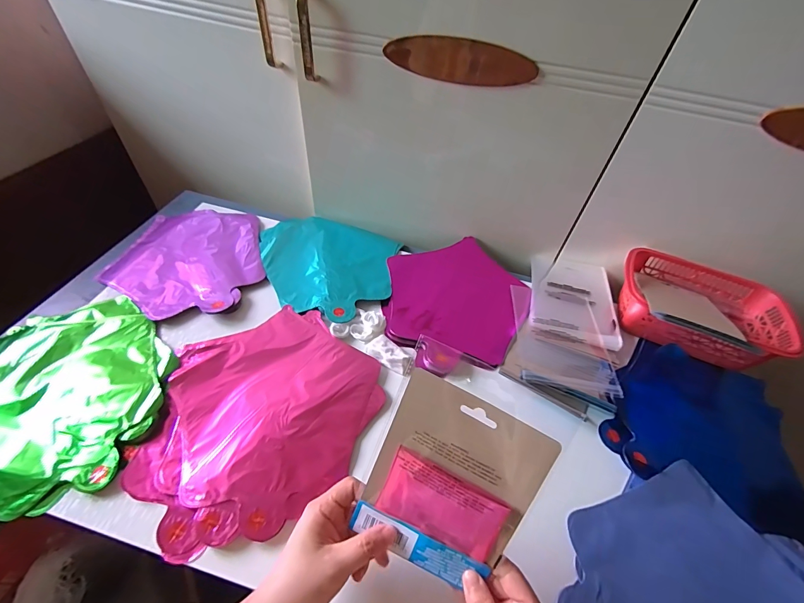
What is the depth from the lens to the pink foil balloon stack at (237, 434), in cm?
41.9
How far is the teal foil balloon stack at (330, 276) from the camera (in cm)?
59.0
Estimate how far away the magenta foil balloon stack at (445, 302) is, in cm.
55.3
